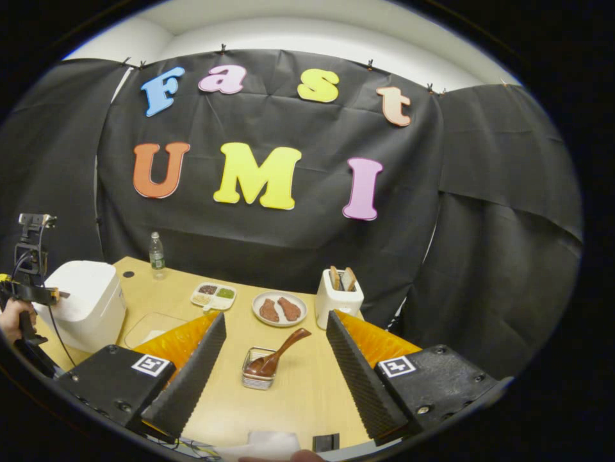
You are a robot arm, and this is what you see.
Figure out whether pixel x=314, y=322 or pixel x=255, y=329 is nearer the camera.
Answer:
pixel x=255, y=329
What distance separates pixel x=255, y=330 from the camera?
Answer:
~57.2 centimeters
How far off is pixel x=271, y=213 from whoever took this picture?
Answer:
~87.1 centimeters
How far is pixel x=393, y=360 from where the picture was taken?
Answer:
~6.8 centimeters
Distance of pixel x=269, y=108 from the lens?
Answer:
~76.5 centimeters
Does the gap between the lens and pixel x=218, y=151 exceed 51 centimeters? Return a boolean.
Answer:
true
